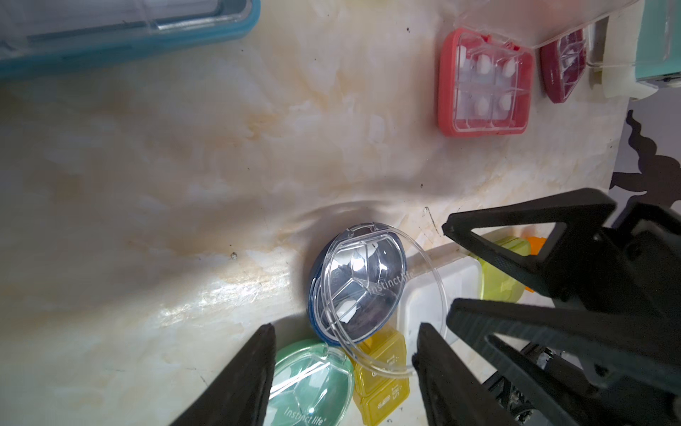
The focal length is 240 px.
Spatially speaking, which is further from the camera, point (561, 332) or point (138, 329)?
point (138, 329)

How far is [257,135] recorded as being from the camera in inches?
4.63

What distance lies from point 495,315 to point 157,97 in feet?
0.513

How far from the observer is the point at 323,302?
135 millimetres

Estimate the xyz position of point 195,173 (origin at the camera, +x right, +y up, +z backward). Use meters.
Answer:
(-0.065, 0.014, -0.107)

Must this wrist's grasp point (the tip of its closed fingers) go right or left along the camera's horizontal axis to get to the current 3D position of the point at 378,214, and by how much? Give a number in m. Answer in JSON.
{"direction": "right", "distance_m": 0.026}

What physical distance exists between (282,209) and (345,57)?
0.288ft

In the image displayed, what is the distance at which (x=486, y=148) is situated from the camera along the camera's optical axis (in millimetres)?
224

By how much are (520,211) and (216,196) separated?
162 mm

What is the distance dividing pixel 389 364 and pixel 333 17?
20.3 centimetres

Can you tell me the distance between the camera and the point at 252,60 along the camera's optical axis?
0.111 m

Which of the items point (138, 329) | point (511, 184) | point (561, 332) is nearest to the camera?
point (561, 332)

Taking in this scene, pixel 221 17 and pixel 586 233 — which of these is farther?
pixel 586 233

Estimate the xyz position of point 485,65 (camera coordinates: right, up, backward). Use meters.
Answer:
(0.117, 0.108, -0.193)

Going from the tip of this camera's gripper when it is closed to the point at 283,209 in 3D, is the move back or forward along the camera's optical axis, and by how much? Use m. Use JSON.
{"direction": "forward", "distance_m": 0.036}

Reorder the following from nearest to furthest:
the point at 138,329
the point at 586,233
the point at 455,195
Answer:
the point at 138,329 < the point at 586,233 < the point at 455,195

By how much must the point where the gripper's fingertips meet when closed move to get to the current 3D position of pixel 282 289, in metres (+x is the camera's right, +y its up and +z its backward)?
(-0.034, 0.006, -0.044)

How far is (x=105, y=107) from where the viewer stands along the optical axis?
89mm

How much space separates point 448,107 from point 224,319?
0.186m

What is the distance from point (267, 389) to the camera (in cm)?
8.9

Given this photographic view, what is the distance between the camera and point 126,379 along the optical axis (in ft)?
0.350

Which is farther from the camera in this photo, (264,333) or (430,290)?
(430,290)

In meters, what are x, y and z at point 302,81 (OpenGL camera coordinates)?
(-0.020, 0.061, -0.124)

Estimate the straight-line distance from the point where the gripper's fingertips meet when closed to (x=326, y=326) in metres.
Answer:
0.046

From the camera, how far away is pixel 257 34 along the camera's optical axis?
0.362ft

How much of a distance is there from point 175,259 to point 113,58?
75 millimetres

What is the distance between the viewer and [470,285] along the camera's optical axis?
21.1 cm
